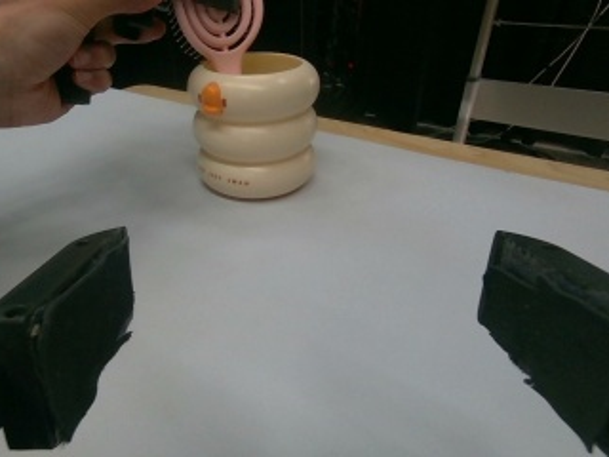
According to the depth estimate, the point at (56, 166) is 0.38 m from the camera.
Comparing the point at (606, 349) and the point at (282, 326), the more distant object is the point at (282, 326).
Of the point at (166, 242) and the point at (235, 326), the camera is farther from the point at (166, 242).
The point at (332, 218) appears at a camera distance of 0.32 m.
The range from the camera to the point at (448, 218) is 0.32 m.
